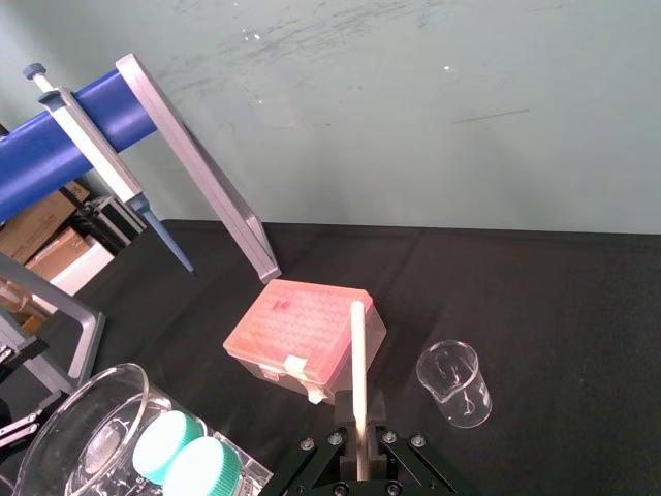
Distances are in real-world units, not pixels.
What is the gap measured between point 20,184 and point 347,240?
0.353 meters

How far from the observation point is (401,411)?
0.304 meters

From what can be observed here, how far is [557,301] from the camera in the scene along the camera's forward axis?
312mm

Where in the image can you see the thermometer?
[358,362]

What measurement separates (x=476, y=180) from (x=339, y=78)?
297 millimetres

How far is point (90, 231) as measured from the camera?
168.4cm

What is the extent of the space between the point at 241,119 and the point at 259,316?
0.658 metres

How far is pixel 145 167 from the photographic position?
1.359 meters

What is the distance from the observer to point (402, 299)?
38.7 cm

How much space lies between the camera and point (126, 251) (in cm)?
79.2

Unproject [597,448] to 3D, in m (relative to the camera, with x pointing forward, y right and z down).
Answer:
(0.234, 0.153, 0.113)

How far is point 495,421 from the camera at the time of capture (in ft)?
0.886

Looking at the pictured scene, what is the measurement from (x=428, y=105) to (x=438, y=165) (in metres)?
0.117

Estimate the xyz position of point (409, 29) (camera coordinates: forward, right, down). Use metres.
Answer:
(0.575, 0.107, -0.320)

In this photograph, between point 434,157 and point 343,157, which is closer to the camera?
point 434,157

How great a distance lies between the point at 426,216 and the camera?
33.19 inches

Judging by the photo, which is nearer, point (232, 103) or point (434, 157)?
point (434, 157)

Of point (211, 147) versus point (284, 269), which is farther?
point (211, 147)
